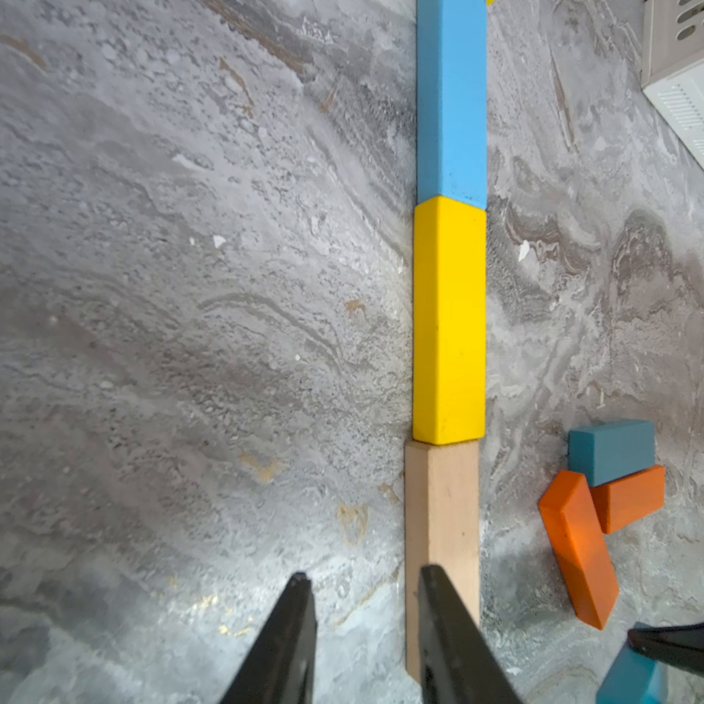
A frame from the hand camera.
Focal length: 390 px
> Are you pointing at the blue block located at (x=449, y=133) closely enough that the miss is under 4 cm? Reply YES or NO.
NO
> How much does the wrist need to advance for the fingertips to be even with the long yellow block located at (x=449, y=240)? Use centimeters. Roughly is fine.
About 9 cm, forward only.
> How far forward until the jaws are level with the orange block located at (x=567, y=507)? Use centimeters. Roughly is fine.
Approximately 9 cm.
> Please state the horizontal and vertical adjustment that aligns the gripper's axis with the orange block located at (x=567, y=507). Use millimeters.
It's 104 mm right and 70 mm down in the gripper's frame.
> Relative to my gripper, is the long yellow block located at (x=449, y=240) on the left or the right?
Easy: right.
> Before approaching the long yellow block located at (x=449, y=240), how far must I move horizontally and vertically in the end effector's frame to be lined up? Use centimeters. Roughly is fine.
You'd move 3 cm right and 6 cm up.
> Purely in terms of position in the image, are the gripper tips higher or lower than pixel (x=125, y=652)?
The gripper tips are higher in the image.
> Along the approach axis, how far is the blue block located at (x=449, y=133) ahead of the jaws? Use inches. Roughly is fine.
Roughly 4 in ahead of the tips.
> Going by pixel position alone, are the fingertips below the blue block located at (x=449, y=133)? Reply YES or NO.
YES.
